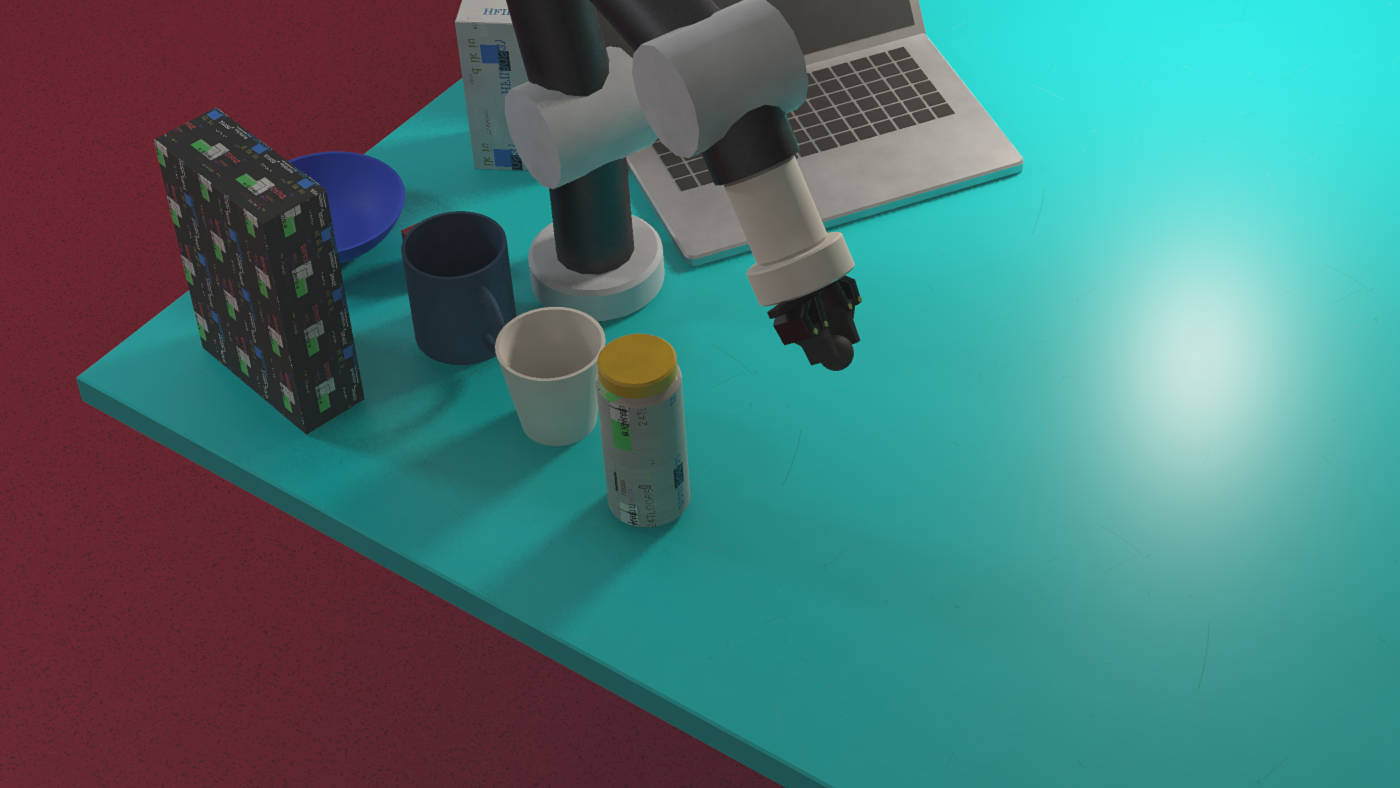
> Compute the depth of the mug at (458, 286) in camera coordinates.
About 7.2ft.
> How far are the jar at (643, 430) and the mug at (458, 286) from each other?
About 0.8ft.
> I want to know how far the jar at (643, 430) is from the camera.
About 6.7ft.
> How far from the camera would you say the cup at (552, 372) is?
About 7.2ft.
